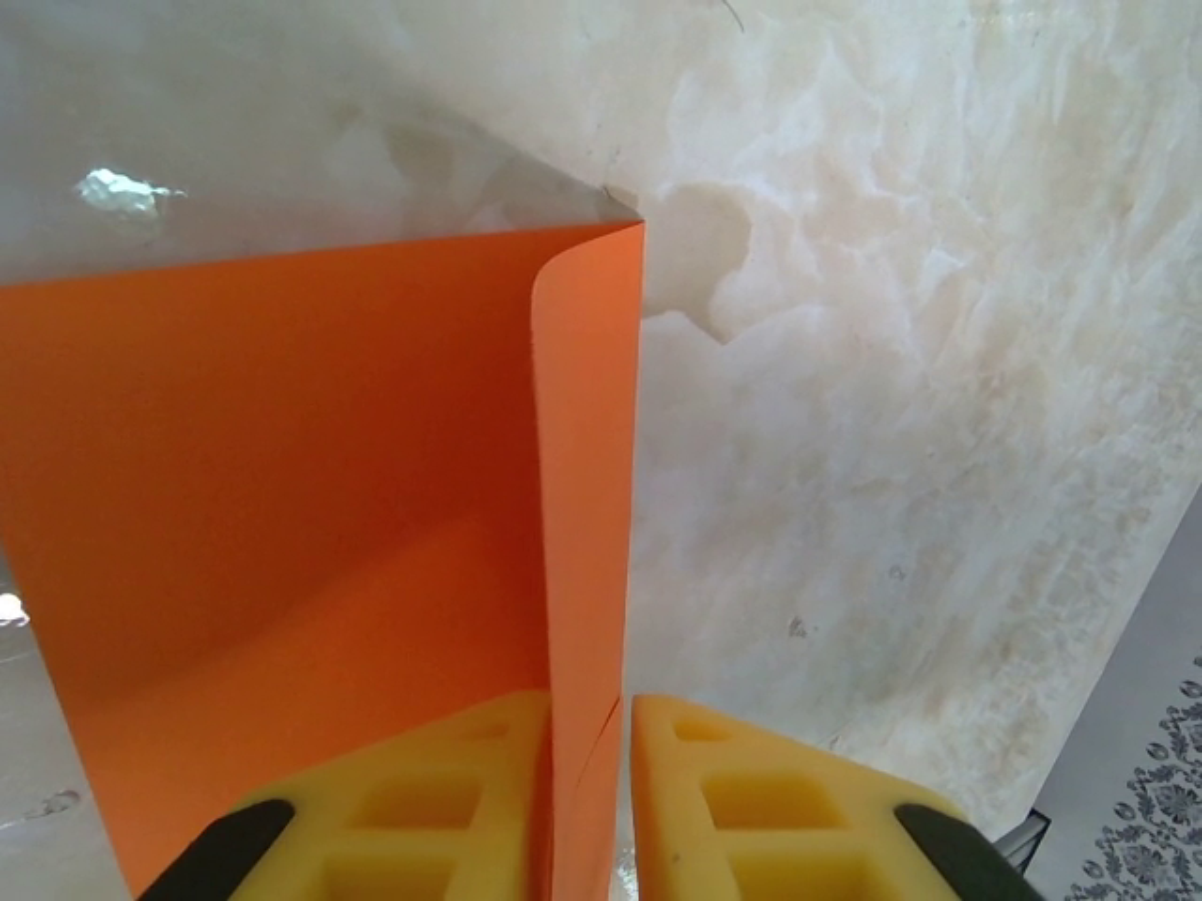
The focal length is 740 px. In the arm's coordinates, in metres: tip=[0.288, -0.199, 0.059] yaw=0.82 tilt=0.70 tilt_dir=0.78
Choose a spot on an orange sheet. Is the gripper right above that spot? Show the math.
Orange sheet: pixel (303, 526)
Going straight down, the gripper lands at: (417, 561)
Gap right in the picture ≈ -0.017 m
Gap up in the picture ≈ 0.013 m
Picture right, in the arm's axes = (cos(yaw), sin(yaw)) = (cos(0.82), sin(0.82)) = (0.682, 0.731)
Picture up, in the arm's axes = (-sin(yaw), cos(yaw)) = (-0.731, 0.682)
Move = gap right × picture right + gap up × picture up = -0.017 × (0.682, 0.731) + 0.013 × (-0.731, 0.682) = (-0.021, -0.004) m
New position = tip + move = (0.288, -0.199) + (-0.021, -0.004) = (0.267, -0.203) m
Distance to move = √((-0.021)² + (-0.004)²) = 0.021 m
Lined up (within 0.02 m)? 0.021 ≥ 0.02, so no
